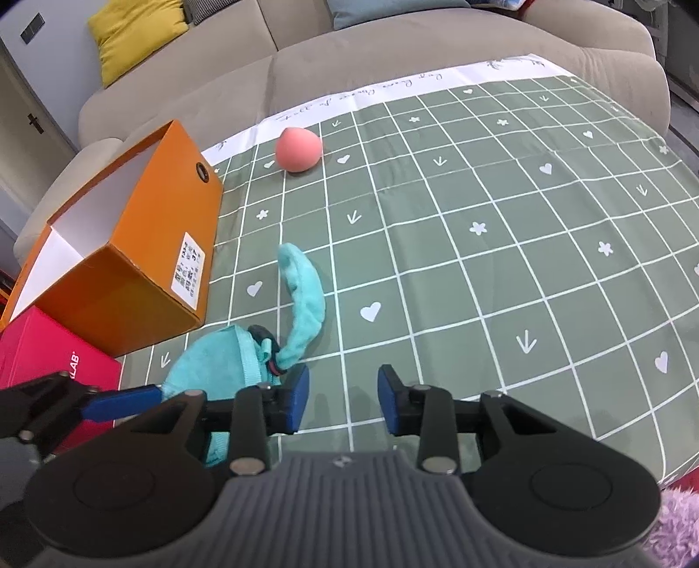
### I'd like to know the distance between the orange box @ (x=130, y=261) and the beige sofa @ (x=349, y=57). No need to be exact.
Estimated: 62 centimeters.

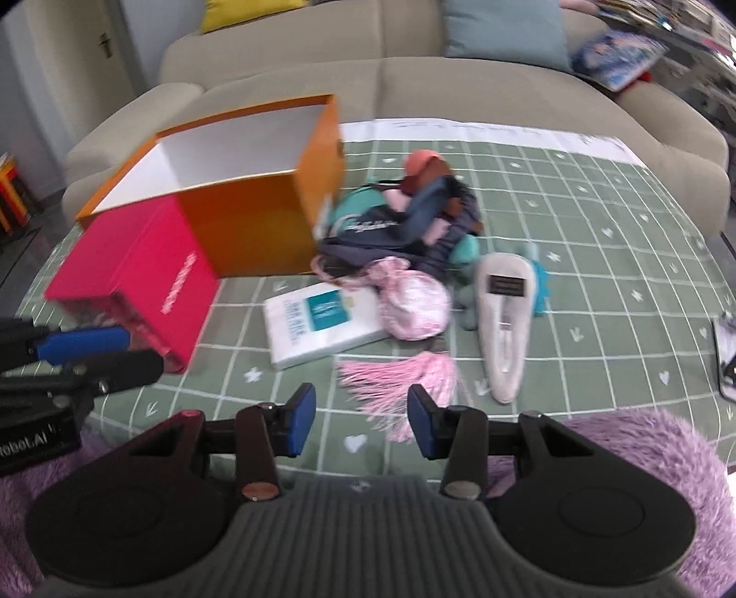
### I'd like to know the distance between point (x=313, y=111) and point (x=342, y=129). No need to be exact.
Estimated: 18 centimeters.

